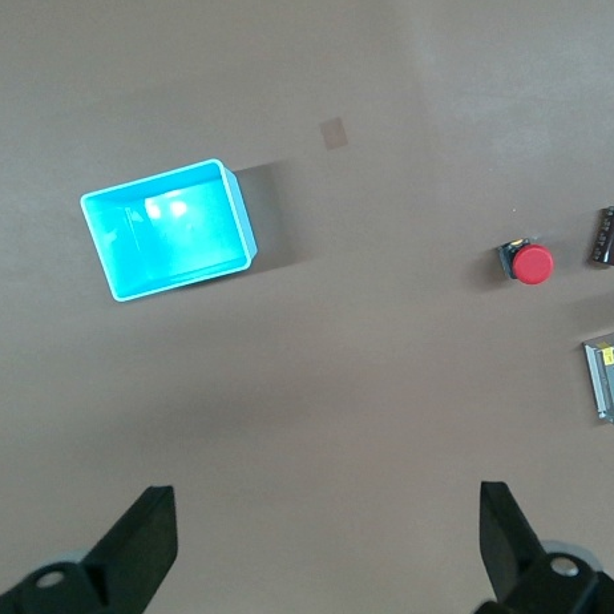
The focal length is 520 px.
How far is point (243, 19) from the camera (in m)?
0.528
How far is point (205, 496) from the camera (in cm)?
62.3
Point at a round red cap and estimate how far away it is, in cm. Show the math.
Position in the image: (534, 261)
Opposite edges: (512, 264), (553, 264)
Span in pixels = 553 - 512 = 41 px
Actual span: about 4.0 cm
Distance from the camera = focal length * actual span / span in pixels = 520 * 4.0 / 41 = 50.7 cm
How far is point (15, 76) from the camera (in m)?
0.538
